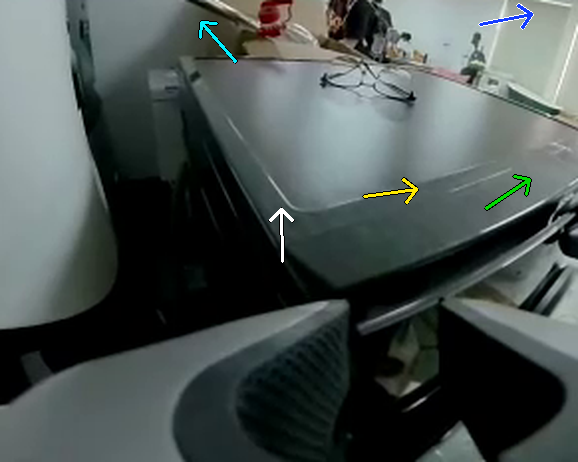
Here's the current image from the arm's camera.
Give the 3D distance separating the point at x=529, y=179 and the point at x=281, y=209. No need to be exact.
178 millimetres
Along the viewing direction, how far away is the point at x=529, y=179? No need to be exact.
169 millimetres
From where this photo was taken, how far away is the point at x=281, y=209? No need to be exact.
164 millimetres
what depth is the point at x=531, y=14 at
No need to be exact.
3247 millimetres
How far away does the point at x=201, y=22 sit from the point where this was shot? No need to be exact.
1191 millimetres
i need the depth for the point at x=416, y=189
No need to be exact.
152 millimetres
